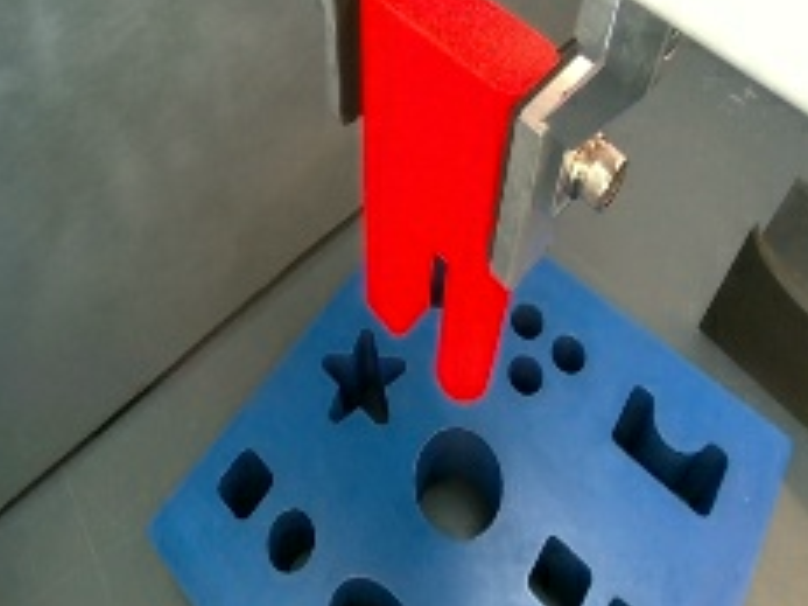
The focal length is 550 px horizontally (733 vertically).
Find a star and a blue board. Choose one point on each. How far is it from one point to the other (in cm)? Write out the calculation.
Star: pixel (365, 376), depth ≈ 33.7 cm
Blue board: pixel (624, 499), depth ≈ 26.2 cm
Offset in the image plane ≈ 13.3 cm
Depth offset = 33.7 − 26.2 = 7.5 cm
Distance = √(offset in the image plane² + depth offset²) = √(13.3² + 7.5²) = 15.3 cm
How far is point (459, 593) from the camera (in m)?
0.245
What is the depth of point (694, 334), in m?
0.361
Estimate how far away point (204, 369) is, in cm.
36.0
